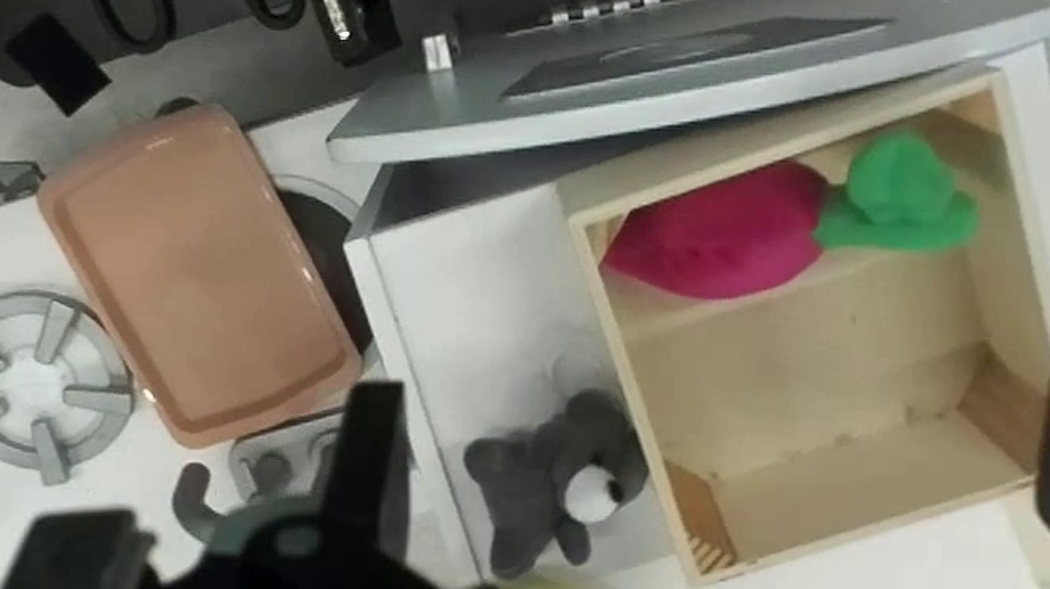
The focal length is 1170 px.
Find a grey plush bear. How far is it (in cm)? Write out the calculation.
Position in the image: (560, 471)
Edges: (486, 501), (644, 462)
Size in pixels = sqrt((644 - 486)**2 + (501 - 462)**2) = 163 px
Physical size ~ 5.7 cm
Depth = focal length * physical size / size in pixels = 1170 * 5.7 / 163 = 40.9 cm
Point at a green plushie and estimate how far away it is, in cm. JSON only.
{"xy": [899, 209], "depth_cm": 36.1}
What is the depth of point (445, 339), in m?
0.424
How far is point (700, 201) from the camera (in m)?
0.362
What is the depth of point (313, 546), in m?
0.113
